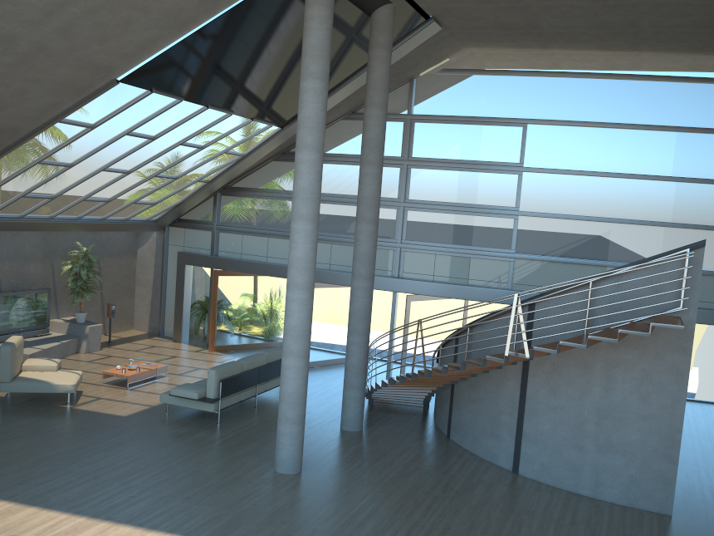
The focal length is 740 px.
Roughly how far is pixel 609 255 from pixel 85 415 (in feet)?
33.5

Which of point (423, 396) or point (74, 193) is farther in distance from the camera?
point (74, 193)

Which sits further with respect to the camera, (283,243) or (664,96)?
(283,243)

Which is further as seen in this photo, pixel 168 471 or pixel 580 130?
pixel 580 130

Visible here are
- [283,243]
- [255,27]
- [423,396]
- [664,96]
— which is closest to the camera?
[255,27]

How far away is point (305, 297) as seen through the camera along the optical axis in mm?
9898

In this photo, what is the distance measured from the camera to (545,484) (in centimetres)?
1031

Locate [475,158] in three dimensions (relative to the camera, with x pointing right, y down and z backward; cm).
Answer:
(246, -228, -1530)

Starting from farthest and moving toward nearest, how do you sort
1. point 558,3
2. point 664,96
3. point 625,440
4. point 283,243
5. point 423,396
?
point 283,243, point 664,96, point 423,396, point 558,3, point 625,440

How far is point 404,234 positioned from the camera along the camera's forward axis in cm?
1590

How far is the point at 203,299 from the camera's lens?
2108 centimetres

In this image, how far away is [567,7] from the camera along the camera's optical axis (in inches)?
460

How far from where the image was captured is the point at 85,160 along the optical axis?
13.1m

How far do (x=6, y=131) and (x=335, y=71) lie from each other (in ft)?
18.4

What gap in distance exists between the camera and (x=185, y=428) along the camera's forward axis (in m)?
11.8

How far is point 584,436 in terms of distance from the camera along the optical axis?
9964 millimetres

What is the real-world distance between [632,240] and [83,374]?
11.3m

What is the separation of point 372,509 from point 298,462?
1498mm

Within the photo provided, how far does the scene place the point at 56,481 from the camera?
30.5 feet

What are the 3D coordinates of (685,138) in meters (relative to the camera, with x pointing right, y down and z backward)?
(6.42, -2.53, -14.24)

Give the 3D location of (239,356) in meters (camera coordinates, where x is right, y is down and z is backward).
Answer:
(-2.77, 2.10, -17.47)

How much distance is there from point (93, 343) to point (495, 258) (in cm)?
918

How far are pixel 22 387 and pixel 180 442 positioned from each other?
3.22m
